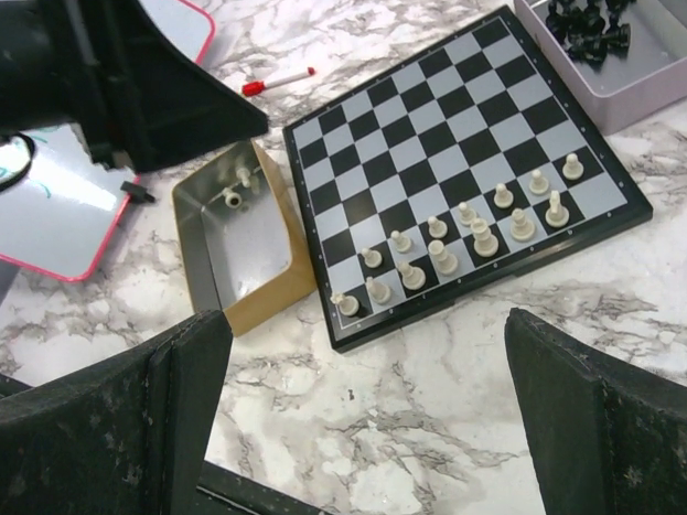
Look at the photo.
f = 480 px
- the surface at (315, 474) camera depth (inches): 15.7
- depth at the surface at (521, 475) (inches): 12.9
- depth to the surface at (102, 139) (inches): 9.5
